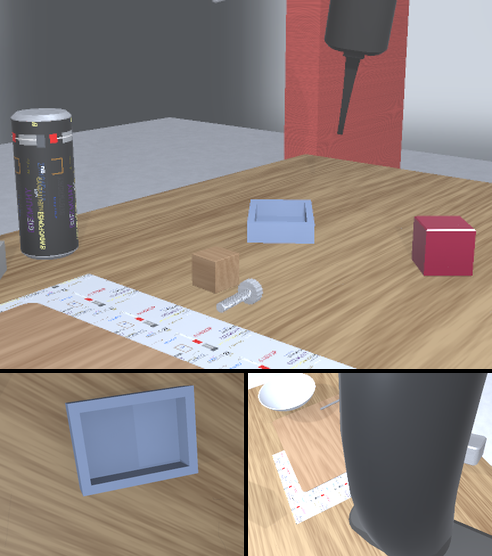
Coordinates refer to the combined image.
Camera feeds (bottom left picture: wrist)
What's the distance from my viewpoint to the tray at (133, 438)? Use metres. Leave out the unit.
0.245

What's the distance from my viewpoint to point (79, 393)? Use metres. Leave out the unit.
0.230

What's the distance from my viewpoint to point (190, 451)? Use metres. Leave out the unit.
0.240

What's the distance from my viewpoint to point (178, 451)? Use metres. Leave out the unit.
0.257

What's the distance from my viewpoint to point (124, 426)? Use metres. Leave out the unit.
0.241

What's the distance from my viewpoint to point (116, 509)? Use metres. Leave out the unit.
0.258

